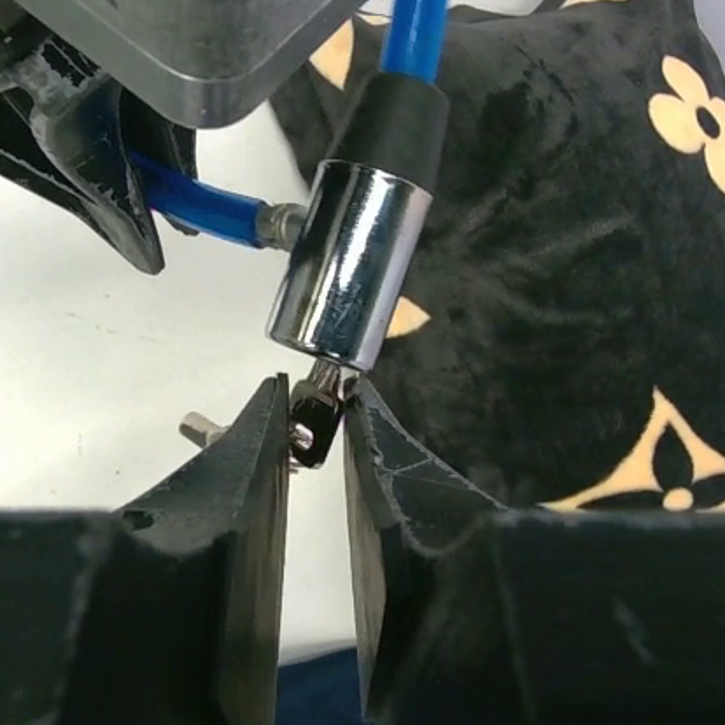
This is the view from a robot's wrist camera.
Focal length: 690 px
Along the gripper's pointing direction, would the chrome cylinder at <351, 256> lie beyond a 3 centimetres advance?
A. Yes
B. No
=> B
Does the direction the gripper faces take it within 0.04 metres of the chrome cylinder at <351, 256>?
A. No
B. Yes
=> B
